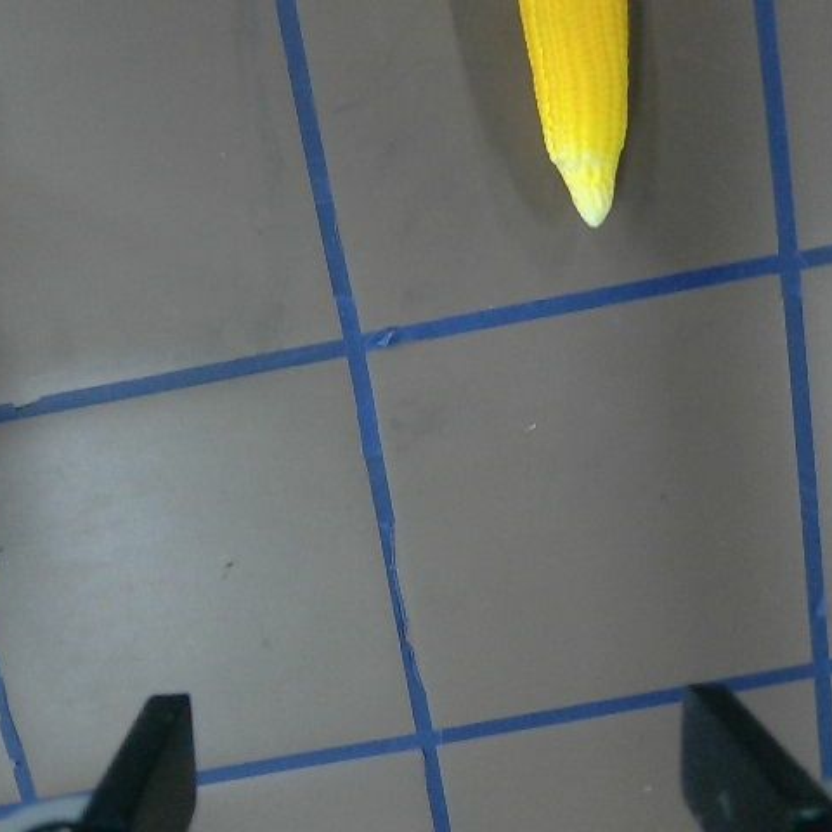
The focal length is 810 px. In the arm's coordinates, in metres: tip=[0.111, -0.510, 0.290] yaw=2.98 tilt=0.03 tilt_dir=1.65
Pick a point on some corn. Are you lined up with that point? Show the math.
Corn: pixel (574, 35)
Where the gripper would land: (394, 453)
Offset right in the image: about 0.084 m
Offset up in the image: about 0.200 m
Image right, in the arm's axes = (cos(yaw), sin(yaw)) = (cos(2.98), sin(2.98)) = (-0.987, 0.161)
Image up, in the arm's axes = (-sin(yaw), cos(yaw)) = (-0.161, -0.987)
Move = offset right * image right + offset up * image up = 0.084 * (-0.987, 0.161) + 0.200 * (-0.161, -0.987) = (-0.115, -0.184) m
Target = tip + move = (0.111, -0.510) + (-0.115, -0.184) = (-0.004, -0.694) m
Distance to move = sqrt((-0.115)^2 + (-0.184)^2) = 0.217 m
Lined up (within 0.02 m)? 0.217 >= 0.02, so no
